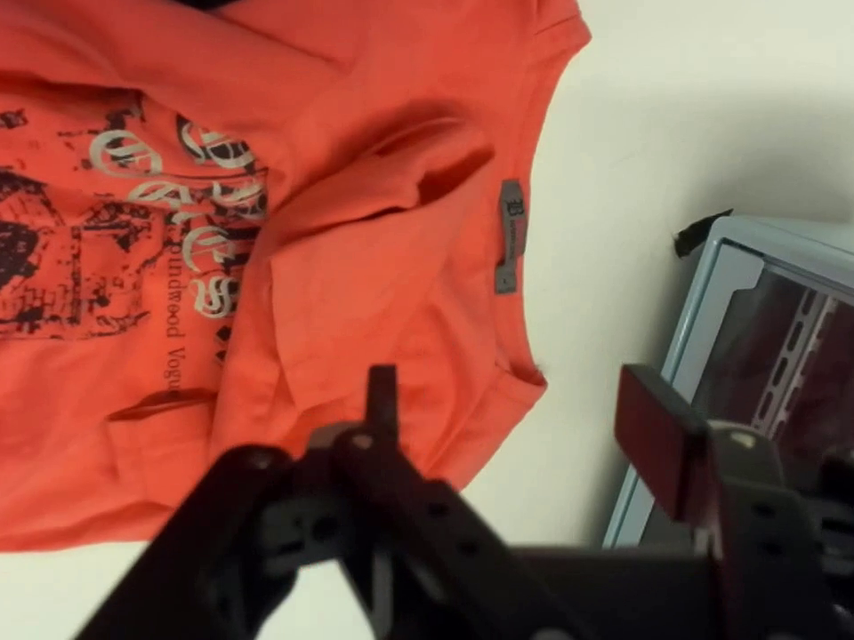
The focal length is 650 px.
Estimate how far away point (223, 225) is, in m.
0.307
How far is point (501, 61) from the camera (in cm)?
31.8
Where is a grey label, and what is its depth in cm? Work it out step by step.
Position in the image: (512, 207)
Edges: (508, 293), (515, 180)
Span in pixels = √((515 - 508)² + (293 - 180)²) = 113 px
True span ≈ 6.5 cm
Distance from the camera = focal length · true span / span in pixels = 650 · 6.5 / 113 = 37.4 cm
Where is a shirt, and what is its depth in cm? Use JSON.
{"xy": [157, 198], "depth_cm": 26.6}
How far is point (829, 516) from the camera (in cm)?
11.4
